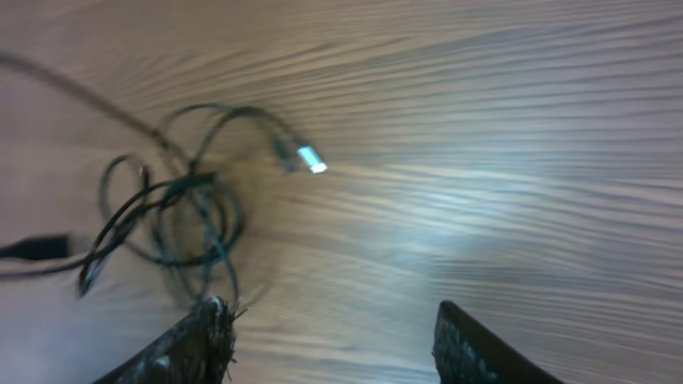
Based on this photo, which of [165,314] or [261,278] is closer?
[261,278]

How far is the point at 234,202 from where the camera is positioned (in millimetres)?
368

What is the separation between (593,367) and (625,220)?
0.348ft

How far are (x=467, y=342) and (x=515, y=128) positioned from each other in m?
0.246

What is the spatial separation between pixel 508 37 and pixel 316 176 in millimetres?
204

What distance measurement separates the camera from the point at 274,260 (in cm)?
34.3

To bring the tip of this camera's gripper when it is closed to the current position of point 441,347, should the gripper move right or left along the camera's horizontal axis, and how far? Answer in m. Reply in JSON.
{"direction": "right", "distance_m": 0.027}

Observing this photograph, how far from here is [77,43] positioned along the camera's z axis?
1.643 feet

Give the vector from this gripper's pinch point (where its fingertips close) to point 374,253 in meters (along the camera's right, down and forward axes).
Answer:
(0.032, 0.021, 0.212)

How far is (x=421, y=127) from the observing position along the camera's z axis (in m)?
0.303

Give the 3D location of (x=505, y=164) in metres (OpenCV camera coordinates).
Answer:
(0.133, -0.020, 0.275)

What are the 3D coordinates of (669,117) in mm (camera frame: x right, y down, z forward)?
(231, -50, 239)

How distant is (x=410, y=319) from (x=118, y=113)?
43.6 cm

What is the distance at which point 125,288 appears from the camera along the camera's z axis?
0.414m

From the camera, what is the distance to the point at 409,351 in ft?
0.943

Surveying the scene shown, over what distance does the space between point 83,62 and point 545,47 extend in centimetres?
57.5

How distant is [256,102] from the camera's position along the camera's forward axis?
370 millimetres

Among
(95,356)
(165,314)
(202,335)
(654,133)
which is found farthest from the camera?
(95,356)

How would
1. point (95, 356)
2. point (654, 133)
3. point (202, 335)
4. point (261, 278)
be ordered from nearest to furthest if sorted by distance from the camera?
1. point (202, 335)
2. point (654, 133)
3. point (261, 278)
4. point (95, 356)

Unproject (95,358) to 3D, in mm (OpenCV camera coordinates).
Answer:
(-298, 207, 421)

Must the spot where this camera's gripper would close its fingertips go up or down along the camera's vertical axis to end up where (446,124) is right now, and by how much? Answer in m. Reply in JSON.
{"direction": "up", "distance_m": 0.091}

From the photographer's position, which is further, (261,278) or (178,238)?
(178,238)

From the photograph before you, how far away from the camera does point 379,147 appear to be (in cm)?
31.5

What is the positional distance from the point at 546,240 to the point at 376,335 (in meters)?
0.157

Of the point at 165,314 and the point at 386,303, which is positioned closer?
the point at 386,303

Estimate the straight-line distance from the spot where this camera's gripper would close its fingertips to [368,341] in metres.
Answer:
0.229

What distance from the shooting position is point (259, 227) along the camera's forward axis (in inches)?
13.89
